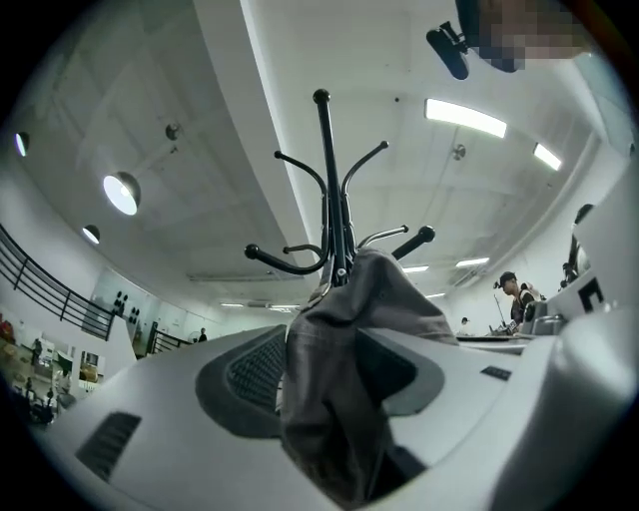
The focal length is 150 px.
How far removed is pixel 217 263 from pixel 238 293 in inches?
74.15

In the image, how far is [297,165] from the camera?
0.36 meters

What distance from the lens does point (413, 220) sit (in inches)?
119.15

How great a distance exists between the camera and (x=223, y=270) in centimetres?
456.8

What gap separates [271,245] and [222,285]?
3435mm

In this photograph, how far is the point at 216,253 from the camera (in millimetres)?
3805

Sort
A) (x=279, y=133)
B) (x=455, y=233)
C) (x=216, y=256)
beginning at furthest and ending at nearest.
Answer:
(x=216, y=256)
(x=455, y=233)
(x=279, y=133)

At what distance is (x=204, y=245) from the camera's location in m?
3.52

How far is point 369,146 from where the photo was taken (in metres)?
1.91

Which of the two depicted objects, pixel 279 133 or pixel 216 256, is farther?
pixel 216 256

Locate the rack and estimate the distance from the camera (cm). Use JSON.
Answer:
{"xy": [330, 181], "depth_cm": 19.9}

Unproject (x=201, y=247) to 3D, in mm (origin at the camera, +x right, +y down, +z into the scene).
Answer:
(-3361, -213, 3566)

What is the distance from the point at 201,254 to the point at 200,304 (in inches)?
110.57

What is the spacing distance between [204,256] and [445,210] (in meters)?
6.54

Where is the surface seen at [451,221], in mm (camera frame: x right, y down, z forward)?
(3157, -817, 2958)

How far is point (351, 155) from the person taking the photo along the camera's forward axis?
2.03 m

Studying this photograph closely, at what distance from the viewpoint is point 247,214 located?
109.65 inches

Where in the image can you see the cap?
[349, 340]

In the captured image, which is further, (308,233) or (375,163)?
(375,163)
